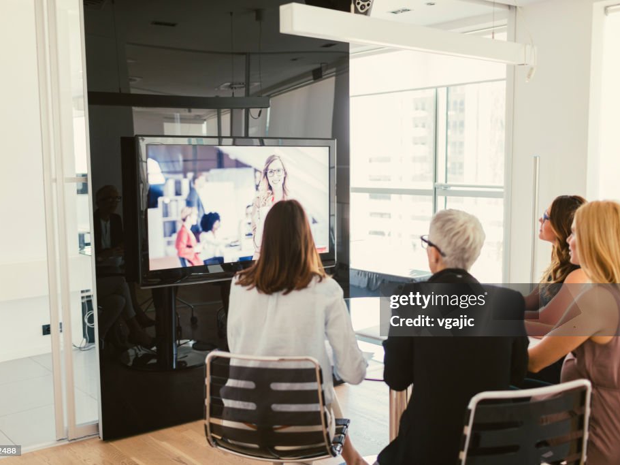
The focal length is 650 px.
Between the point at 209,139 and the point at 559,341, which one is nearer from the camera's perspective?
the point at 559,341

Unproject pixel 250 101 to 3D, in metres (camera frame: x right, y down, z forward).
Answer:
(-0.37, -0.83, 4.11)

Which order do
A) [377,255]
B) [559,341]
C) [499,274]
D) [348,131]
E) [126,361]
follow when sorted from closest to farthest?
[559,341], [126,361], [348,131], [499,274], [377,255]

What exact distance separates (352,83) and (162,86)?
4.25 metres

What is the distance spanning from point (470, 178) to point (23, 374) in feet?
15.4

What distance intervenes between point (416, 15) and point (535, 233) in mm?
2165

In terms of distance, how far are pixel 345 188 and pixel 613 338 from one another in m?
2.61

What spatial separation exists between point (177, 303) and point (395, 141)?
454 centimetres

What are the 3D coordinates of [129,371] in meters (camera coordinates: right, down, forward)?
(-1.03, 0.80, 3.74)

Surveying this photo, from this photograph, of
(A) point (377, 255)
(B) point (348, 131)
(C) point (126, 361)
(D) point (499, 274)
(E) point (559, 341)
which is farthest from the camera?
(A) point (377, 255)

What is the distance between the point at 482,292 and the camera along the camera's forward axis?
1.98 m

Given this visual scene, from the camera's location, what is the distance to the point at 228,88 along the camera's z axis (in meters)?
4.01

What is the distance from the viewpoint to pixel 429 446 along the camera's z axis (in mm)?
2009

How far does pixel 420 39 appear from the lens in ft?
9.61

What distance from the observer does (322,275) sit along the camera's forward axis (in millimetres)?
2394

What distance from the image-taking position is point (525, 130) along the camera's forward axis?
527cm

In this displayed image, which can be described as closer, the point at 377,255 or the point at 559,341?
the point at 559,341

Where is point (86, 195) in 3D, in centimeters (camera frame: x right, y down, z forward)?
(-126, -21, 365)

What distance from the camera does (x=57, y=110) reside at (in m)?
3.55

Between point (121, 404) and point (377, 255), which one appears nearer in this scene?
point (121, 404)

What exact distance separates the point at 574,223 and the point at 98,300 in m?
2.50

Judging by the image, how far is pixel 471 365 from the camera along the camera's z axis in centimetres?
195

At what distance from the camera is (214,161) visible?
12.7 feet
